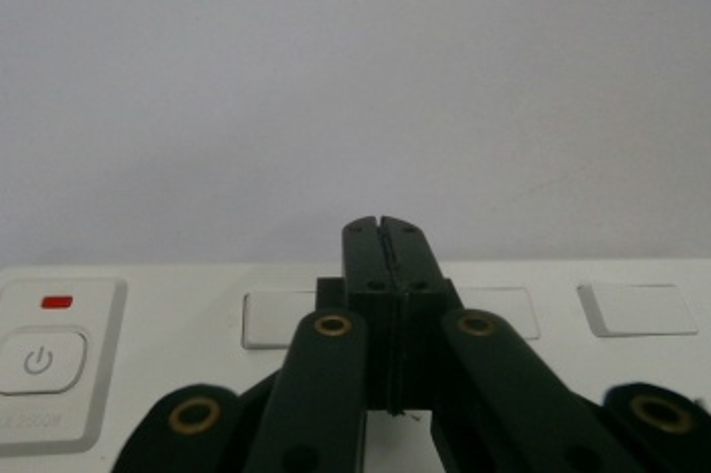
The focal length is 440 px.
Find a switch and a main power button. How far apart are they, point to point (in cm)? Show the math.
Switch: pixel (631, 310), depth ≈ 11.3 cm
Main power button: pixel (39, 360), depth ≈ 9.5 cm
Difference in the image plane ≈ 14.2 cm
Depth difference = 11.3 − 9.5 = 1.8 cm
Total distance = √(difference in the image plane² + depth difference²) = √(14.2² + 1.8²) = 14.3 cm
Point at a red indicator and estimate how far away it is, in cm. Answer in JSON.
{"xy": [51, 302], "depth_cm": 10.2}
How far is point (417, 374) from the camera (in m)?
0.07
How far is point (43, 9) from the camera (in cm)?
19.4
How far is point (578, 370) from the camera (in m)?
0.11
